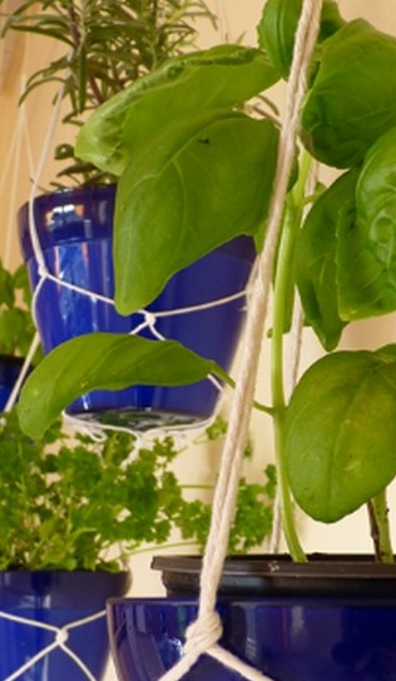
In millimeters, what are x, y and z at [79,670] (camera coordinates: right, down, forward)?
(-105, 292, 1044)

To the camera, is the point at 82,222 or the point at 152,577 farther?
the point at 152,577

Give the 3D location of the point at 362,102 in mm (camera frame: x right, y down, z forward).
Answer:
(60, -87, 435)

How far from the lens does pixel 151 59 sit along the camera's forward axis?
39.1 inches

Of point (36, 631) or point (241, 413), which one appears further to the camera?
point (36, 631)

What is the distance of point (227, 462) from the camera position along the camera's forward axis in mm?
373

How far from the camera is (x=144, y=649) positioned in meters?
0.40

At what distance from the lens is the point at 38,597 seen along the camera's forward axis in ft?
3.39

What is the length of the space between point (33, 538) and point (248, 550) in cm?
22

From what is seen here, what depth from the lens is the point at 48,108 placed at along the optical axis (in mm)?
2837

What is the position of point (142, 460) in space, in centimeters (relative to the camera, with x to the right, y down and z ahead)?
(-5, 10, 102)

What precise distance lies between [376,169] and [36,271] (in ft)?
1.91

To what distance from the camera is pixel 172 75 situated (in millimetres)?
481

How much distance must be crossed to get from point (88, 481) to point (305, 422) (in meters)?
0.65

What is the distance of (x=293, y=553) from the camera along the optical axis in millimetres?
454

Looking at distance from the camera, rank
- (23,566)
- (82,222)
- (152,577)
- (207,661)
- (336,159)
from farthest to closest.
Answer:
(152,577)
(23,566)
(82,222)
(336,159)
(207,661)

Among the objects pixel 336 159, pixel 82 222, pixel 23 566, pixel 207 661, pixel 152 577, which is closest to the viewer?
pixel 207 661

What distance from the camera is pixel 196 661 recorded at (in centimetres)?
37

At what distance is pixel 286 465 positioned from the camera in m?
0.41

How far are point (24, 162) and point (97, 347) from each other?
2.95 meters

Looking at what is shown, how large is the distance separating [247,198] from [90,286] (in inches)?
17.6

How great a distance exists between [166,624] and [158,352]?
0.11 metres
